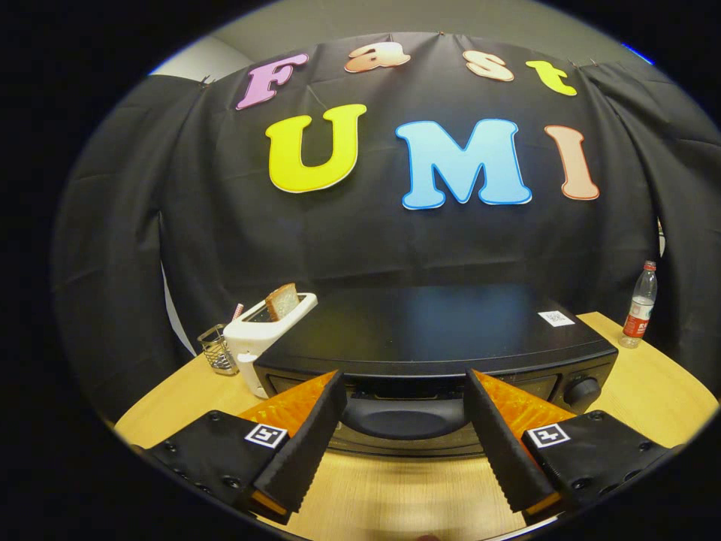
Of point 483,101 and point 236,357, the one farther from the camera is point 483,101.
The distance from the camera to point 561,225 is 50.5 cm.
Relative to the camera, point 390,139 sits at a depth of 55.8 cm.
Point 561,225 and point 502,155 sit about 29.2 cm from each other.
